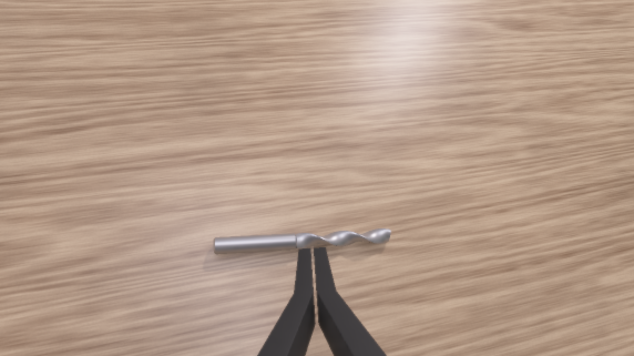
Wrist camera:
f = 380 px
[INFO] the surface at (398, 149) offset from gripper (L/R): Right: 2 inches
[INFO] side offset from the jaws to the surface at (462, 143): Right: 3 inches
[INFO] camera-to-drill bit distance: 7 inches
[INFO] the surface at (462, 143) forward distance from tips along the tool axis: 3 inches
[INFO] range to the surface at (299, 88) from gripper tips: 4 inches
